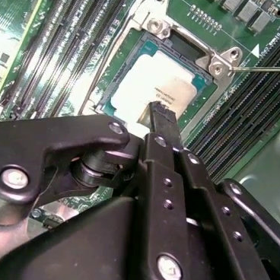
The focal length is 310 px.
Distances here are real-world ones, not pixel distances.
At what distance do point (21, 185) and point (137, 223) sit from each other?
0.094 ft

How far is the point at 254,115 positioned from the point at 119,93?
90mm

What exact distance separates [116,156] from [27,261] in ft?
0.19

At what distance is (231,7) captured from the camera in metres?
0.17

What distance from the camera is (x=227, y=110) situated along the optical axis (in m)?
0.20

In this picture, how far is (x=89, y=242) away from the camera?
0.210ft

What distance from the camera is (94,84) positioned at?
0.19m

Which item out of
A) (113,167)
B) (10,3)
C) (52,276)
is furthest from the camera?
(10,3)

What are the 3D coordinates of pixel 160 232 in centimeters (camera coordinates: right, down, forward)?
(0.5, 2.1, 6.9)

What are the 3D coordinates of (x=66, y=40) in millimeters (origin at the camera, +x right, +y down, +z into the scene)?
(-42, -57, 175)

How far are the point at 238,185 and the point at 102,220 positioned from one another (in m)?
0.07

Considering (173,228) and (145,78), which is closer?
(173,228)

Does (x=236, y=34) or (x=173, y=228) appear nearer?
(x=173, y=228)

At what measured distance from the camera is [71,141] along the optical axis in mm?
91

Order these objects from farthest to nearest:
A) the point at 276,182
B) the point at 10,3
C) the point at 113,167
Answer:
the point at 276,182 > the point at 10,3 > the point at 113,167

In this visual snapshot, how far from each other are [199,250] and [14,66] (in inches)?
5.26

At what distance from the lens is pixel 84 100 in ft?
0.64

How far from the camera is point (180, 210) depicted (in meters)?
0.08

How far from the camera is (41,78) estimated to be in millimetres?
185

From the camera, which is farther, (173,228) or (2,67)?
(2,67)

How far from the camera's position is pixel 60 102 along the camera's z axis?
19.3 cm

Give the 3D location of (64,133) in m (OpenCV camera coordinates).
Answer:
(-0.023, -0.002, 0.093)

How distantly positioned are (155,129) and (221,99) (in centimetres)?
8.1
